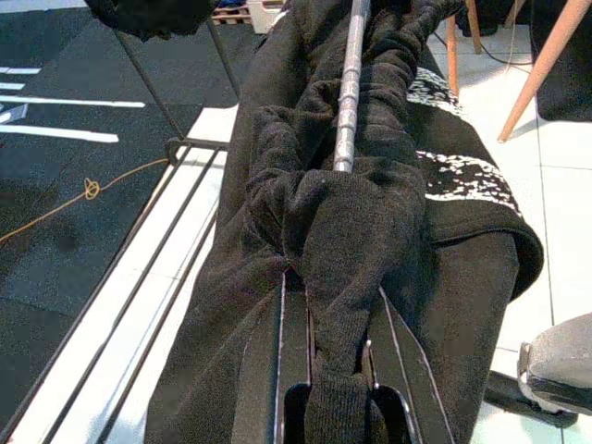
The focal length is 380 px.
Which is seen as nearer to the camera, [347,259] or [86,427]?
[347,259]

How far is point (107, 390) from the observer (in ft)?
3.08

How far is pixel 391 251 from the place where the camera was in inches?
3.13

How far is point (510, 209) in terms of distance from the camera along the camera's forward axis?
0.18 m

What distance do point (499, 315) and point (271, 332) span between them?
0.369ft

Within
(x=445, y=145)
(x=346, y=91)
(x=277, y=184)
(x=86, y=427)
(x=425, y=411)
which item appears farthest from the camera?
(x=86, y=427)

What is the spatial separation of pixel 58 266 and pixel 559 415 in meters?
1.38

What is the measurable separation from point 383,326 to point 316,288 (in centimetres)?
1.5

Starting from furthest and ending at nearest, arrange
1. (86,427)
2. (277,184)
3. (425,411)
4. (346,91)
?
(86,427) > (346,91) > (277,184) > (425,411)

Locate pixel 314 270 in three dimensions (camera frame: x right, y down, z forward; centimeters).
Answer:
(0.3, 1.0, 7.9)

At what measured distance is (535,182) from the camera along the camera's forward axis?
107.3 cm

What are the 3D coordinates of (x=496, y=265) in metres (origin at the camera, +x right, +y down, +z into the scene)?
(0.084, 0.019, 0.159)

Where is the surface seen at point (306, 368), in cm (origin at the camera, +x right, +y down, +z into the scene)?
(0.1, 2.6, 6.7)

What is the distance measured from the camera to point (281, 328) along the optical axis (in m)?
0.07

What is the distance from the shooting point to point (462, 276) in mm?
158

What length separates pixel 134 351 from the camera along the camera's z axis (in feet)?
3.23

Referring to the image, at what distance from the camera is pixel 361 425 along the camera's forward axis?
0.07 meters

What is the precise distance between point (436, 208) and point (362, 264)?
117mm

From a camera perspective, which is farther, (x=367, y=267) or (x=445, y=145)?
(x=445, y=145)

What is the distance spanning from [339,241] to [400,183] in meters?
0.04

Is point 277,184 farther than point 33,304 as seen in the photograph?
No

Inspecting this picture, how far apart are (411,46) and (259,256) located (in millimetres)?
150

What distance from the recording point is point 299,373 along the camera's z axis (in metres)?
0.07
